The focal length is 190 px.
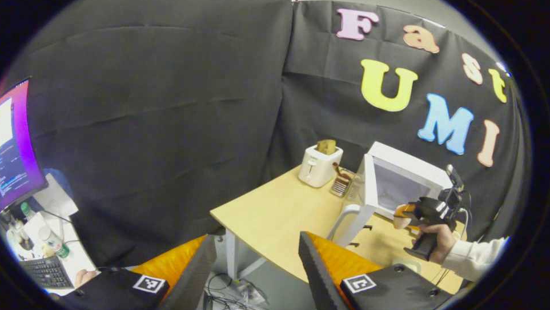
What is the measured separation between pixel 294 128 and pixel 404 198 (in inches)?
33.23

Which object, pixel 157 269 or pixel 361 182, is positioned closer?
pixel 157 269

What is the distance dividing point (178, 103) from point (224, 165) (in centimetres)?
47.1

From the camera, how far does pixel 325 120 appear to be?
1.14 meters

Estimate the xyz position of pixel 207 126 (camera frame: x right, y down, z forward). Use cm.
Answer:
(-31.9, -15.9, 81.8)

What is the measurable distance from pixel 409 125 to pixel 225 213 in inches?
45.12

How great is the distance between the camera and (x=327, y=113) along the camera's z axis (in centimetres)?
112.8

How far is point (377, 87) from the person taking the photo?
0.94 meters

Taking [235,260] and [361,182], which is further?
[235,260]

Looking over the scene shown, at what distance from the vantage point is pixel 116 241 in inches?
21.11

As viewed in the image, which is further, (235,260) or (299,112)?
(299,112)

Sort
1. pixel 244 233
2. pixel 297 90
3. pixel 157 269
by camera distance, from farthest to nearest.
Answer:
1. pixel 297 90
2. pixel 244 233
3. pixel 157 269

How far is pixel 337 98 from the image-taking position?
1074mm

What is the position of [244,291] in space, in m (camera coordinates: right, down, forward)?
(-0.163, 0.957, 0.809)

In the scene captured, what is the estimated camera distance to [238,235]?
495mm

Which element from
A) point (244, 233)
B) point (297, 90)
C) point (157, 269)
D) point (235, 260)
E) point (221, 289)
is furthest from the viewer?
point (297, 90)

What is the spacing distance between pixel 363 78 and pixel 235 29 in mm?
817

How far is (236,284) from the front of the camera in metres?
0.86

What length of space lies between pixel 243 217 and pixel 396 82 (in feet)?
3.93

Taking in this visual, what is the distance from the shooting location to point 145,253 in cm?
69.1

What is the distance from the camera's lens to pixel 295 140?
124.6cm

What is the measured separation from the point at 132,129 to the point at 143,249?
0.74 meters

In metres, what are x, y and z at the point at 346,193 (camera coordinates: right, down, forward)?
(0.338, 0.201, 0.793)
